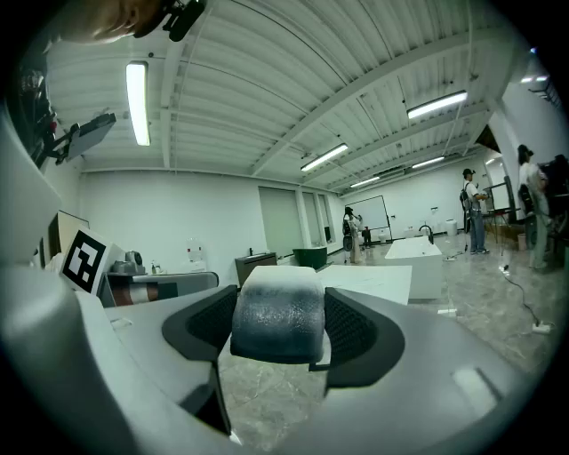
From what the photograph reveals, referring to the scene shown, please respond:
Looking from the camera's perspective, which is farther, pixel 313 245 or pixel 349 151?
pixel 313 245

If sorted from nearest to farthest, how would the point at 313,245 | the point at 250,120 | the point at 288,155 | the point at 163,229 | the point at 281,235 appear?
the point at 250,120
the point at 163,229
the point at 288,155
the point at 281,235
the point at 313,245

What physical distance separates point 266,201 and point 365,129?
9.800 feet

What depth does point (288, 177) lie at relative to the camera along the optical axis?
4.054 meters

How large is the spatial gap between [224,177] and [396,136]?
13.452 feet

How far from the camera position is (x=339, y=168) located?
3863 mm

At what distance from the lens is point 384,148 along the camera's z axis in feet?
9.299

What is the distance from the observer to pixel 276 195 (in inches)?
159.68

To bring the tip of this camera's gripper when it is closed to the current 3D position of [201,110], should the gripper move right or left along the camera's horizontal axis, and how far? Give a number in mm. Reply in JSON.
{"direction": "left", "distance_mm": 1089}

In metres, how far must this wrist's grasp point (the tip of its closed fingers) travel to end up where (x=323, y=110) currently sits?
2.277

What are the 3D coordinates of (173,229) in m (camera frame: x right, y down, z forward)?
(-2.083, 0.124, 2.135)

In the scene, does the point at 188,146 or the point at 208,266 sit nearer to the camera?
the point at 188,146

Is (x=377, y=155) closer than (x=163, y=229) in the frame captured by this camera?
No

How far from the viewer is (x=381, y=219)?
3.262 meters

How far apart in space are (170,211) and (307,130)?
112.95 inches

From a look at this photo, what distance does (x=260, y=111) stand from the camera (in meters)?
1.591

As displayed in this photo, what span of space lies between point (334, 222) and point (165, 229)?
17.459ft

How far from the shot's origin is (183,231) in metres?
2.252

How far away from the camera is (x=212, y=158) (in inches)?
96.65

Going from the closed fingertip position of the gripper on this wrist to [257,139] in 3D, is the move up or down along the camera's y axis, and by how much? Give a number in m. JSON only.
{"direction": "up", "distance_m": 1.589}

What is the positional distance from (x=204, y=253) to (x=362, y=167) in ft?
17.130

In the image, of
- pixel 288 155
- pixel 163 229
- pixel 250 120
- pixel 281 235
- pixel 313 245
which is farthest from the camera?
pixel 313 245

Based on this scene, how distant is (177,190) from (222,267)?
184.2cm

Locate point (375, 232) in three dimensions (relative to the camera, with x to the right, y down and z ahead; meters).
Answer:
(3.625, 0.361, 4.661)

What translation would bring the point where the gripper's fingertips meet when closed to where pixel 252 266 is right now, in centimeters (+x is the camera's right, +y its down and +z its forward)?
(-60.7, 78.9, 241.3)

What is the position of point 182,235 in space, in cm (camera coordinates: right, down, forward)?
(-194.1, 22.9, 222.8)

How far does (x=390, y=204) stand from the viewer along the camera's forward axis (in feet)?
14.118
